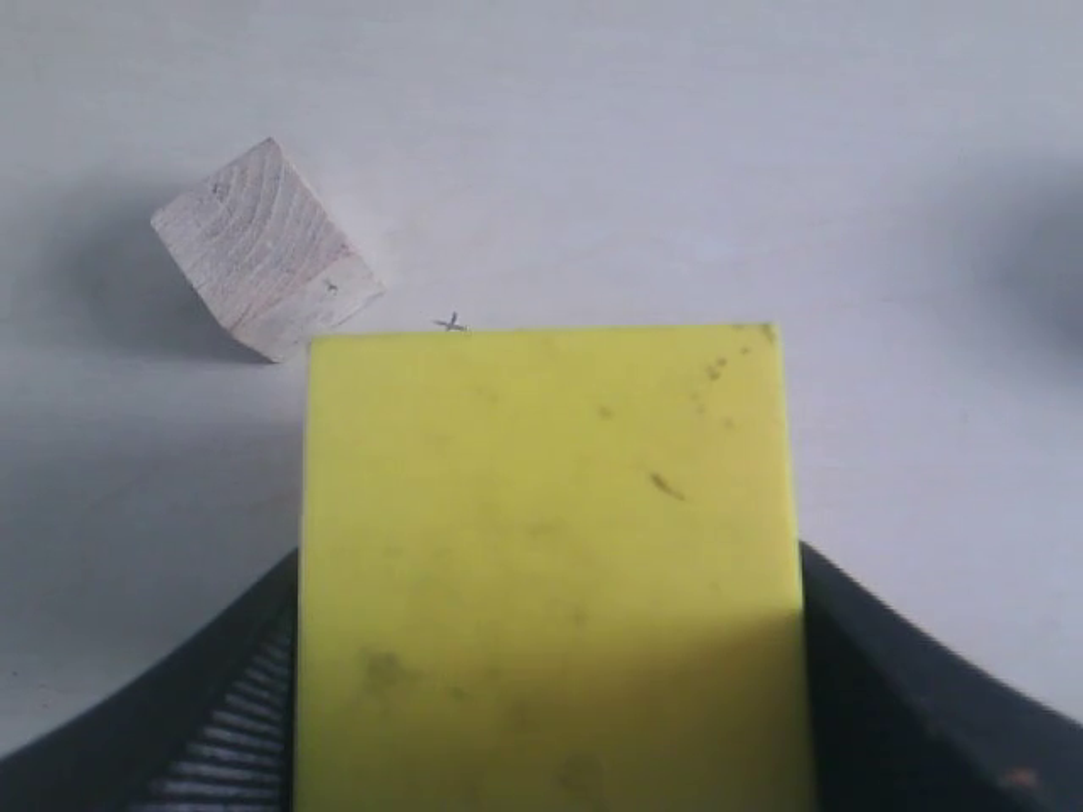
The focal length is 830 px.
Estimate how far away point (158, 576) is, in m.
0.241
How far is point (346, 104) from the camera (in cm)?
26.8
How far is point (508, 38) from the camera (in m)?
0.271
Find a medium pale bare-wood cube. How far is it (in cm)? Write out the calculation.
Location: (249, 235)
Edge pixels: (204, 299), (325, 213)
Apparent size = sqrt((325 - 204)^2 + (299 - 213)^2) = 148 px
Actual size ≈ 3.8 cm
Depth = focal length * actual size / apparent size = 830 * 3.8 / 148 = 21.3 cm
